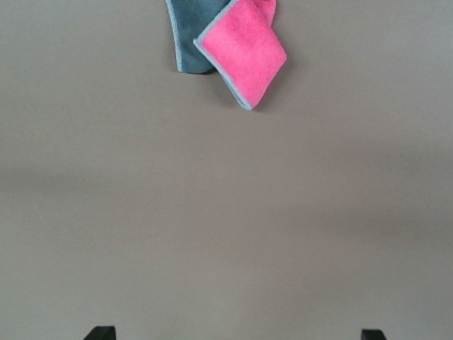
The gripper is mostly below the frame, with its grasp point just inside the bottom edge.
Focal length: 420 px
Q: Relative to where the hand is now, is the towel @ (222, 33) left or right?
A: From what I can see, left.
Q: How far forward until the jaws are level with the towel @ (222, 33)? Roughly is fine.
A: Approximately 35 centimetres.
